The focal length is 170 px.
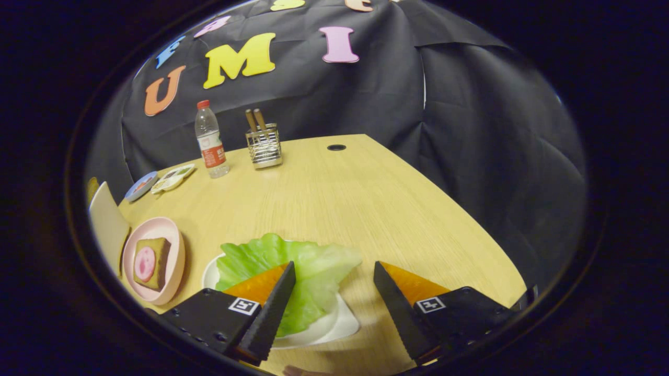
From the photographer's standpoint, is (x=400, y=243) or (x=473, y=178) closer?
(x=400, y=243)

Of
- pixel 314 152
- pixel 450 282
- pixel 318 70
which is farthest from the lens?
pixel 318 70

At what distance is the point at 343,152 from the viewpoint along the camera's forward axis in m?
0.49

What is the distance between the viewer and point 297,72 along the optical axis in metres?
0.54

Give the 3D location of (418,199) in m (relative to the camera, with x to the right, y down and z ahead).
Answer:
(0.140, 0.016, 0.274)

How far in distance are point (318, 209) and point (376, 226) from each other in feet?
0.30

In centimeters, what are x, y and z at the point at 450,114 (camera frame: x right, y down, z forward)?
(48.0, -38.7, 53.0)

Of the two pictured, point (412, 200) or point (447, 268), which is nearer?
point (447, 268)

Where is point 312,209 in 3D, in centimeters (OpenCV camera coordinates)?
(-4.1, 3.0, 25.7)

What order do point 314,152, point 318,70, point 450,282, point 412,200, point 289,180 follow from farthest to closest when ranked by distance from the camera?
point 318,70 → point 314,152 → point 289,180 → point 412,200 → point 450,282

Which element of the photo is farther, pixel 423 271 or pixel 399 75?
pixel 399 75

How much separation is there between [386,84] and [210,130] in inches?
30.32

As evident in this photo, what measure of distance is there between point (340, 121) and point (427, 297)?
0.82 meters

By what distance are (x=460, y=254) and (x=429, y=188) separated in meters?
0.18

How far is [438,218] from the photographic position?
22.7cm

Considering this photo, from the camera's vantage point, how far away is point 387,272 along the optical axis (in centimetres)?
11.9

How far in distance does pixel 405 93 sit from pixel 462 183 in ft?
1.85

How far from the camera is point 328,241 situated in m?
0.20

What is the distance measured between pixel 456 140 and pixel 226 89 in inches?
41.67

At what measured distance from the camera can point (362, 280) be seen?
0.15 m

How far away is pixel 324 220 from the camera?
23.3 centimetres

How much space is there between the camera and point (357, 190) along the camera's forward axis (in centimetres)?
30.3

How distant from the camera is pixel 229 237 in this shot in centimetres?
19.5
